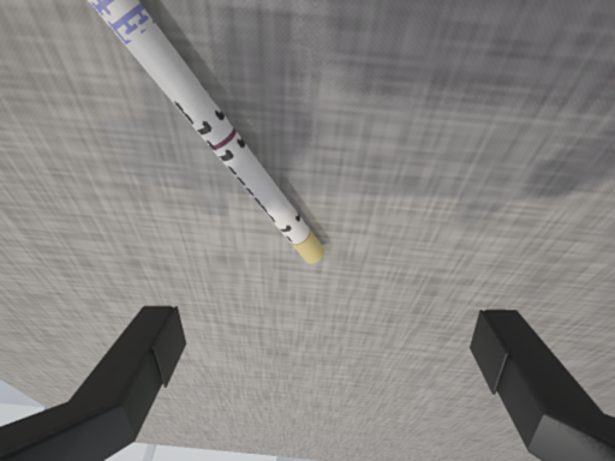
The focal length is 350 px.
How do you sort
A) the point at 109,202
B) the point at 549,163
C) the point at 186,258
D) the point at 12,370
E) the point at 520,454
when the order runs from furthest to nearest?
the point at 520,454 > the point at 12,370 > the point at 186,258 > the point at 109,202 > the point at 549,163

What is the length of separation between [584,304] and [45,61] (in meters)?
0.224

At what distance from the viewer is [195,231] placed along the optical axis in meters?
0.142

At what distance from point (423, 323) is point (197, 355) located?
150 mm

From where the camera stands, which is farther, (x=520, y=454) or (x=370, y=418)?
(x=520, y=454)

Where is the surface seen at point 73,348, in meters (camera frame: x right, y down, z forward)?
(-0.163, 0.082, 0.243)

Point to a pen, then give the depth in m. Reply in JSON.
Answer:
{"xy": [204, 117], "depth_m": 0.094}

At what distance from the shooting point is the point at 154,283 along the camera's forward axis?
0.569 ft

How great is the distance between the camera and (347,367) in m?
0.234

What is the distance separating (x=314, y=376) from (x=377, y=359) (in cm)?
5.4

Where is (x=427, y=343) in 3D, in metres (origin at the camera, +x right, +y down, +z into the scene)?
(0.069, 0.065, 0.200)

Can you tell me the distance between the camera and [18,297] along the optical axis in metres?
0.193

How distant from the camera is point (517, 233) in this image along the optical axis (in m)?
0.130

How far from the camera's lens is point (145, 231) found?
0.472 ft

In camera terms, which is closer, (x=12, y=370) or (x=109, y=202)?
(x=109, y=202)

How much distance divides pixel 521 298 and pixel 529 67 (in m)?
0.111

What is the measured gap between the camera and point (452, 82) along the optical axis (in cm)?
9.1

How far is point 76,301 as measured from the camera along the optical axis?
7.59 inches
